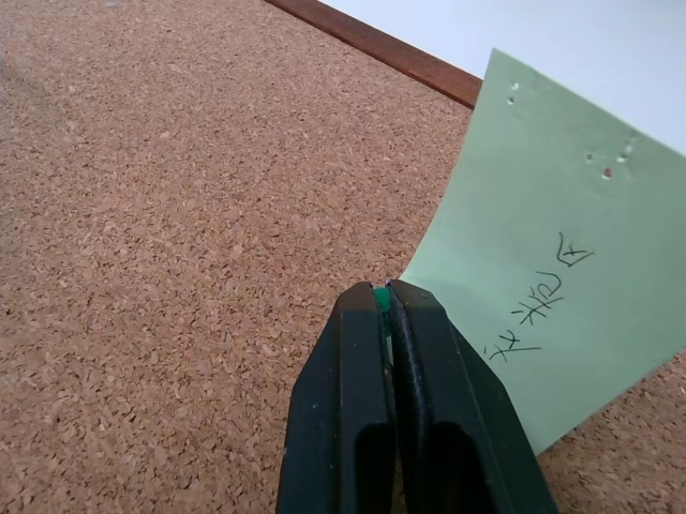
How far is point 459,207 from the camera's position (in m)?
0.09

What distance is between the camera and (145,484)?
0.08m

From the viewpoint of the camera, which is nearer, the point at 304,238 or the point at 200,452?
the point at 200,452

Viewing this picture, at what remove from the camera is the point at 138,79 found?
6.76 inches

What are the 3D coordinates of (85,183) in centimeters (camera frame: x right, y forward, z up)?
(-8.1, 13.5, 2.4)

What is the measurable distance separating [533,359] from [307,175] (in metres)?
0.09

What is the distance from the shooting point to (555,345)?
0.08 metres

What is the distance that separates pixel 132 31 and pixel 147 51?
0.075 feet

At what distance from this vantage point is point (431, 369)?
0.213ft

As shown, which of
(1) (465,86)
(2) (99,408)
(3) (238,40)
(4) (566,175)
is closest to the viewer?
(4) (566,175)

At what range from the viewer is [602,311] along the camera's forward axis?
72 mm

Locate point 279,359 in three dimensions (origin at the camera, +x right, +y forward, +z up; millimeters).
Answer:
(-14, 101, -24)

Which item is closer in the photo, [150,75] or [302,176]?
[302,176]

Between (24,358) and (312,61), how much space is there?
153 mm

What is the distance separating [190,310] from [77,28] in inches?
6.88

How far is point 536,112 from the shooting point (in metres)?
0.07

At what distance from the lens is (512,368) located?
3.55 inches
